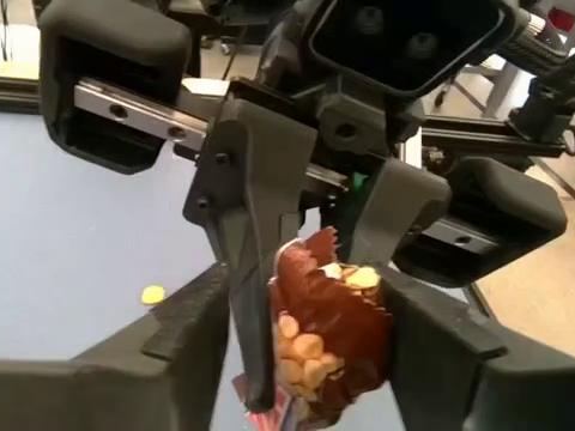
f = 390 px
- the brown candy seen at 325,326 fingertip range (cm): 2
